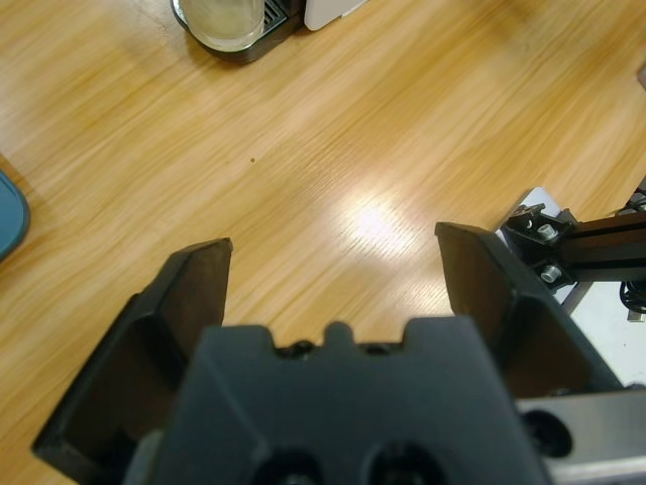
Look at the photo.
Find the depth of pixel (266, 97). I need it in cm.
28.0 centimeters.
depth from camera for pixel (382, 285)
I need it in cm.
29.2 centimeters.
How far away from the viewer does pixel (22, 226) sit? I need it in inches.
8.8 inches.
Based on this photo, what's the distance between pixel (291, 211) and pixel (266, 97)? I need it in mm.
110 millimeters.
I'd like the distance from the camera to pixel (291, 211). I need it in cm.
27.9 centimeters.
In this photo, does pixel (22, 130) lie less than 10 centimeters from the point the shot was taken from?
No.
